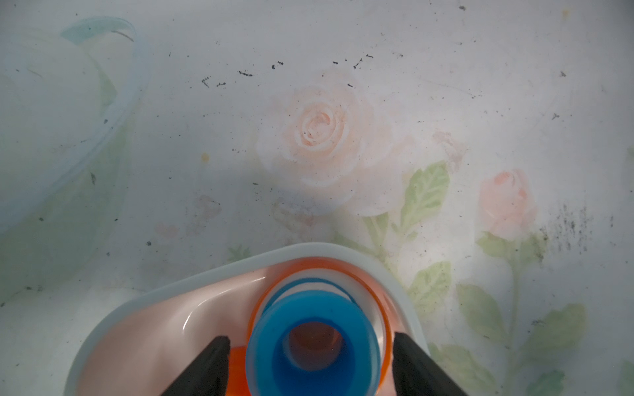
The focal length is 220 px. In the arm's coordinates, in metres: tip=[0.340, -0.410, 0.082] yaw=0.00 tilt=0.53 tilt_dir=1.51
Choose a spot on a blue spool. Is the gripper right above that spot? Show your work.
Blue spool: pixel (309, 305)
Going straight down, the gripper lands at: (306, 292)
Error right in the image ≈ 0.000 m
Error up in the image ≈ 0.012 m (measured in the arm's xy plane; from this camera angle, the point appears below the landing spot)
Image right, in the arm's axes = (cos(yaw), sin(yaw)) = (cos(0.00), sin(0.00)) = (1.000, 0.000)
Image up, in the arm's axes = (-sin(yaw), cos(yaw)) = (0.000, 1.000)
Move = error right × image right + error up × image up = 0.000 × (1.000, 0.000) + 0.012 × (0.000, 1.000) = (0.000, 0.012) m
Goal = tip + move = (0.340, -0.410) + (0.000, 0.012) = (0.340, -0.398) m
Length of the move = √(0.000² + 0.012²) = 0.012 m
Lined up (within 0.02 m)? 0.012 < 0.02, so yes
